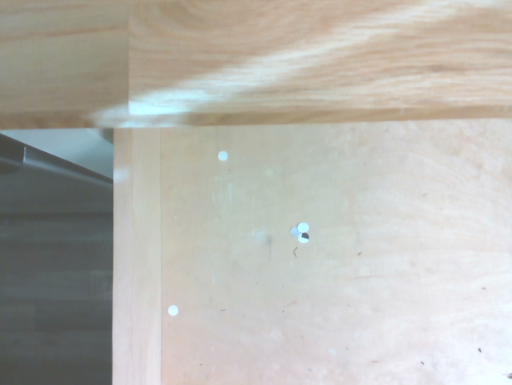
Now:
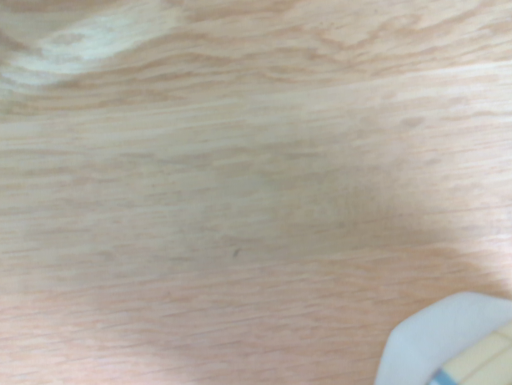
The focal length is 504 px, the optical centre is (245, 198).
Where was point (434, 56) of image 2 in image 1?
out of view
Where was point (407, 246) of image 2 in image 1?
out of view
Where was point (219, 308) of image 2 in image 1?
out of view
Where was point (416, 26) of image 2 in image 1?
out of view
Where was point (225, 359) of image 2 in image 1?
out of view
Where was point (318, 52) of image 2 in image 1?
out of view
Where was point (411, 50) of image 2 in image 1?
out of view
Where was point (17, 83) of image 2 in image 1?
out of view
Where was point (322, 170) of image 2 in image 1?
out of view
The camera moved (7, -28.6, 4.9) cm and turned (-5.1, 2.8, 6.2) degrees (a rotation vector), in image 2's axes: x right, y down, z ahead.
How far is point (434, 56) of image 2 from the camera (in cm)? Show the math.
Match in image 1: out of view, so can't triangulate
Estimated depth ≈ 15.4 cm
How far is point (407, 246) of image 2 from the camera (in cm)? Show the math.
Match in image 1: out of view, so can't triangulate
Estimated depth ≈ 15.6 cm
